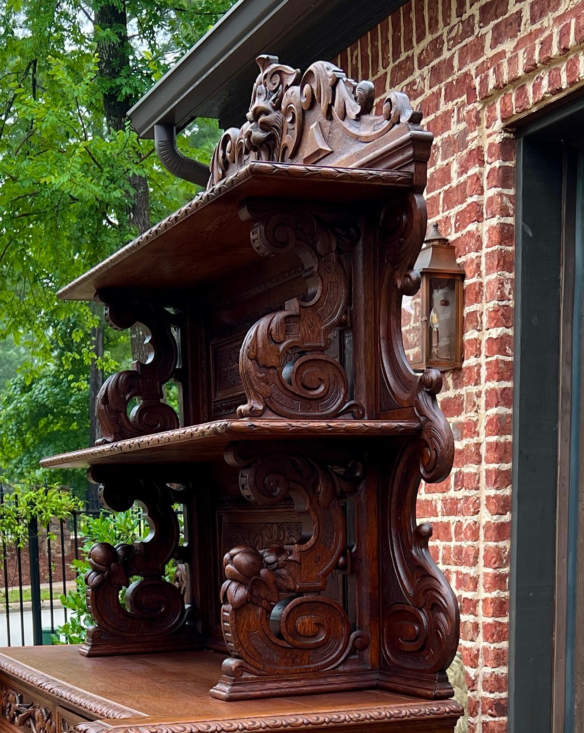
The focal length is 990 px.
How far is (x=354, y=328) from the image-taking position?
2.43 metres

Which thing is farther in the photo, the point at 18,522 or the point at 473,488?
the point at 18,522

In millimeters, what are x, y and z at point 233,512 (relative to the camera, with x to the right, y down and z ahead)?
(-190, 475, 3221)

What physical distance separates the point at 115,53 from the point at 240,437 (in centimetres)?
930

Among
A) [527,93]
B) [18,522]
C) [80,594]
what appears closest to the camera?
[527,93]

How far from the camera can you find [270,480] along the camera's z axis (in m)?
2.24

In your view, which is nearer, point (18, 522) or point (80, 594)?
point (80, 594)

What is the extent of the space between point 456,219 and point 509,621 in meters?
1.44

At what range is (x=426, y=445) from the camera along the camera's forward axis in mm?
2229

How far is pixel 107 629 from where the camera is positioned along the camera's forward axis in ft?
10.9

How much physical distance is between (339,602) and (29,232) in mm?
8118

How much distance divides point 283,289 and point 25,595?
15.1 m

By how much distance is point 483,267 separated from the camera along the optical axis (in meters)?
3.45

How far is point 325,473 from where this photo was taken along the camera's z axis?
7.63 feet

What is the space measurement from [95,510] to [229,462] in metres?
7.16

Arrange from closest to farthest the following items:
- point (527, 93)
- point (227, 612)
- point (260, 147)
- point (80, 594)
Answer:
1. point (227, 612)
2. point (260, 147)
3. point (527, 93)
4. point (80, 594)

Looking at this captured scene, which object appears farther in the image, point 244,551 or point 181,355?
point 181,355

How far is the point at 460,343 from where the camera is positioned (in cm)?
353

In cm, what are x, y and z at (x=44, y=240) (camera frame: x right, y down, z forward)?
(-242, -123, 966)

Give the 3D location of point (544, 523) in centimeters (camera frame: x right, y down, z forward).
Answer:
(85, 53, 330)

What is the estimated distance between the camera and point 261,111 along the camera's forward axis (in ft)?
8.59

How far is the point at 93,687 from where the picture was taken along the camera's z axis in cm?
261

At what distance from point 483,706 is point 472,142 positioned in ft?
6.45
